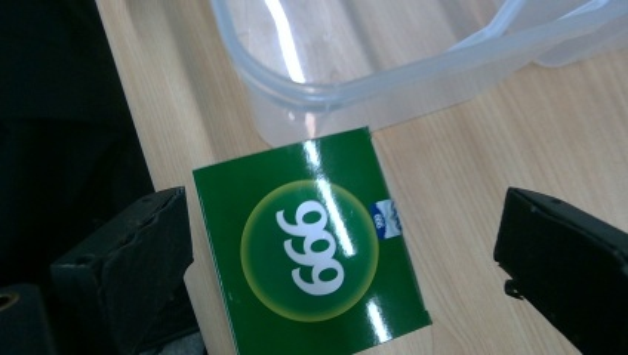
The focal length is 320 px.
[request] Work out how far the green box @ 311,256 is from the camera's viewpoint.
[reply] Looks like 12.4 cm.
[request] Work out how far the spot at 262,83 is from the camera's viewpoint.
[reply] Looks like 11.2 cm.
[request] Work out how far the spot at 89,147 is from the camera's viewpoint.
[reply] Looks like 23.5 cm.
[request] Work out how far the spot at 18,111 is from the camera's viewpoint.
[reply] Looks like 19.4 cm.
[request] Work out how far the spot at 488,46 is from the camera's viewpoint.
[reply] Looks like 12.6 cm.
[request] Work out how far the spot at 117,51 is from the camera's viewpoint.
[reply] Looks like 20.6 cm.
